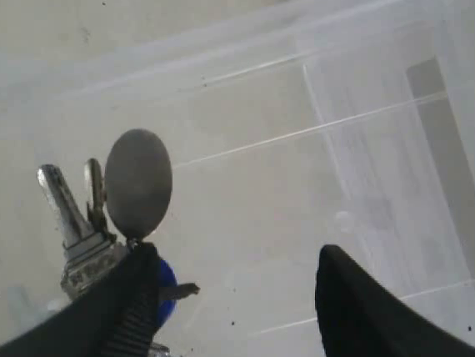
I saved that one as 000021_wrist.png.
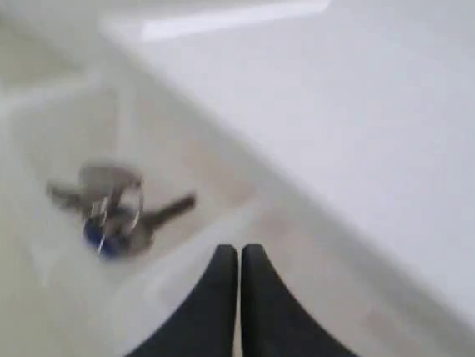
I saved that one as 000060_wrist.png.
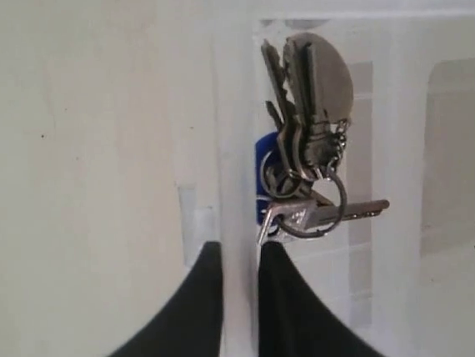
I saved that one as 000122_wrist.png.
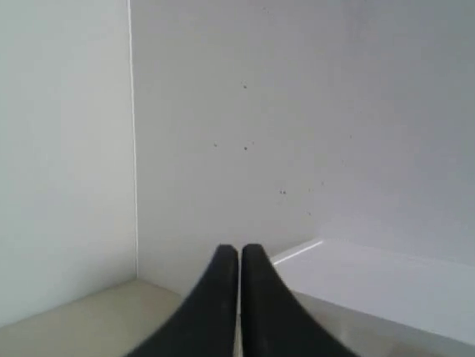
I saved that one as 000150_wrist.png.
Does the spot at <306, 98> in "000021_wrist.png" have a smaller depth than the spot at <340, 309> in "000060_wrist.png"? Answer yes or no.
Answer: yes
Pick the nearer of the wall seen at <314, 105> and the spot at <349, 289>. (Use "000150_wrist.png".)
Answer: the spot at <349, 289>
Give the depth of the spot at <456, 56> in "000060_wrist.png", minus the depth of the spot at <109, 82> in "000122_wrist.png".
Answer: 8.4 centimeters
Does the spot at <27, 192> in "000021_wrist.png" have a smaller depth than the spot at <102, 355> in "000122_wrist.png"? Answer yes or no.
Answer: yes
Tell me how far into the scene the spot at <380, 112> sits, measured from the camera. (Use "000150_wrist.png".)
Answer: about 72.0 centimeters
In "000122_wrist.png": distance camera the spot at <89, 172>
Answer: about 28.9 centimeters
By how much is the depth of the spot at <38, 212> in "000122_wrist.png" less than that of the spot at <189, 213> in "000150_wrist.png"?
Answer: 77.6 centimeters
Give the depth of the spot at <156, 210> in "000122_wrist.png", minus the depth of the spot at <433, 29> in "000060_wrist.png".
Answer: -6.3 centimeters
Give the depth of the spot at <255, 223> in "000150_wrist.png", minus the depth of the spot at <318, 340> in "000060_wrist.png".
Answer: 85.5 centimeters
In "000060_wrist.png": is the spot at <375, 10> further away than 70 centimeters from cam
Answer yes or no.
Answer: no
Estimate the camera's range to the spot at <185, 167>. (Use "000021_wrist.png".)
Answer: about 28.0 centimeters
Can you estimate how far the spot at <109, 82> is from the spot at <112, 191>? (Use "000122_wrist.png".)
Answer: about 7.6 centimeters
